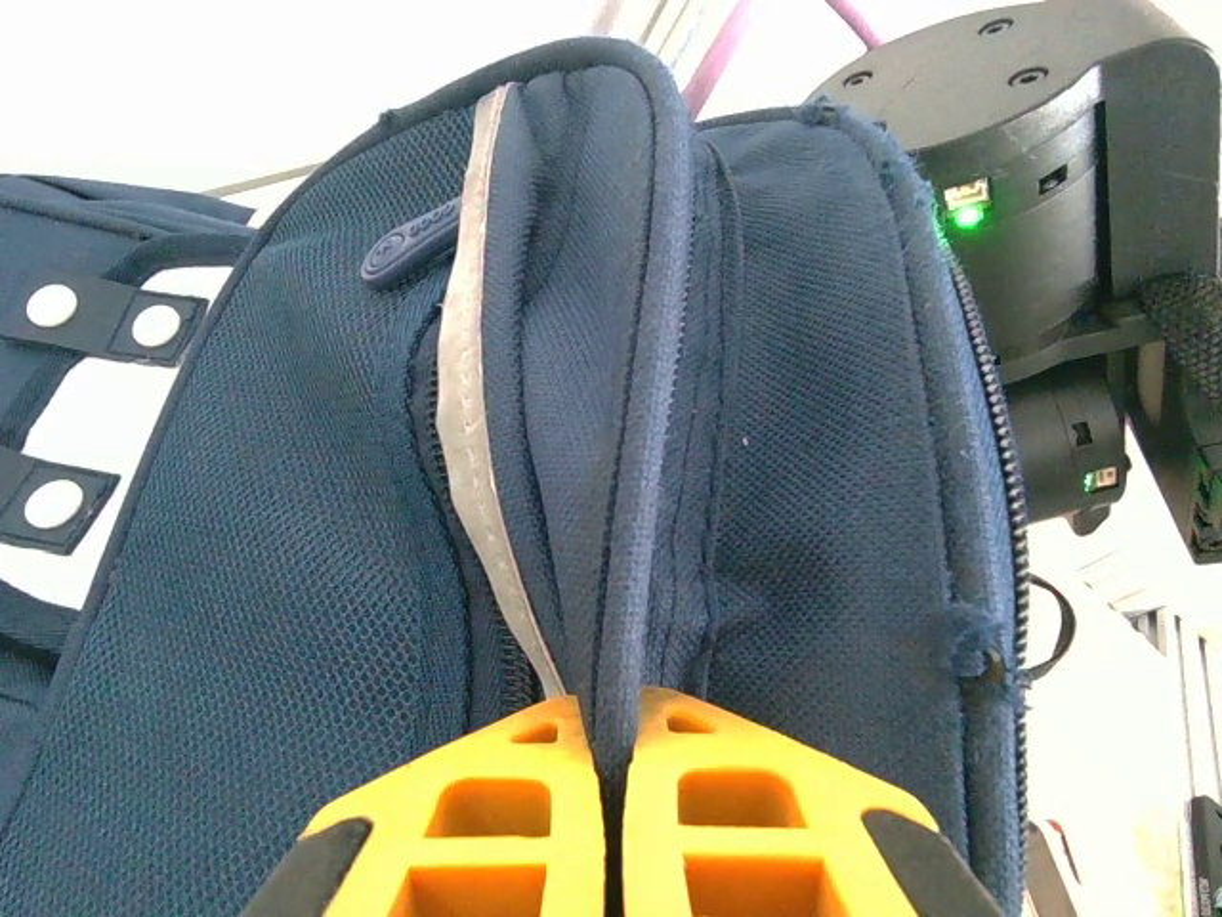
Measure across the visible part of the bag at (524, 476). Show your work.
Actual size ~ 13.5 cm
Edge pixels: (137, 477), (1017, 475)
Apparent size = sqrt((1017 - 137)**2 + (477 - 475)**2) = 880 px
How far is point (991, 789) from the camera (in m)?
0.08
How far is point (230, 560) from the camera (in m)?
0.12
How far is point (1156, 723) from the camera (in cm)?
58.8
